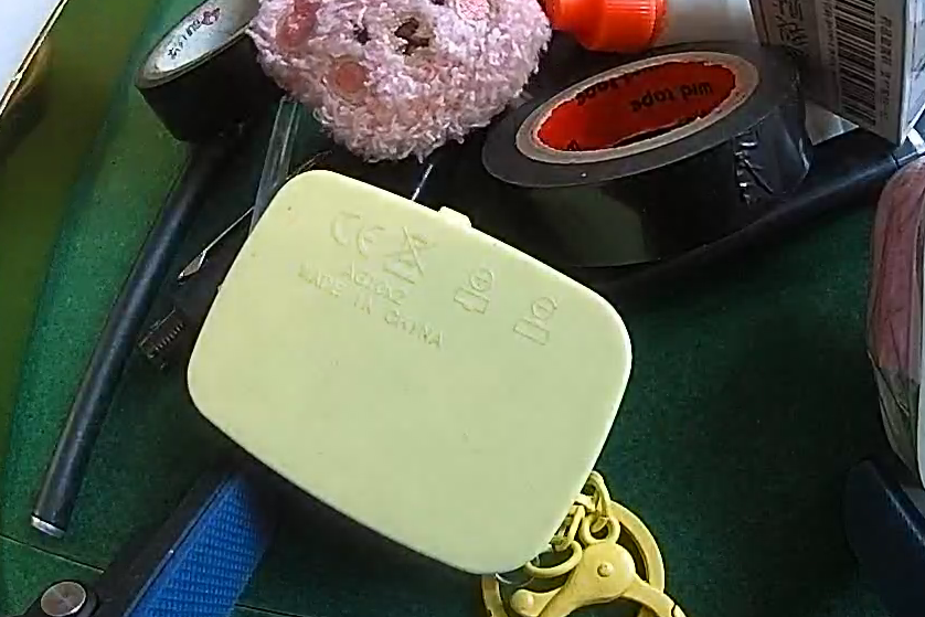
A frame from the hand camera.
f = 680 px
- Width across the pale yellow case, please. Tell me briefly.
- Around 4.2 cm across.
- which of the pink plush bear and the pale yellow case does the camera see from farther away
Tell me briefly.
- The pink plush bear, I'd say.
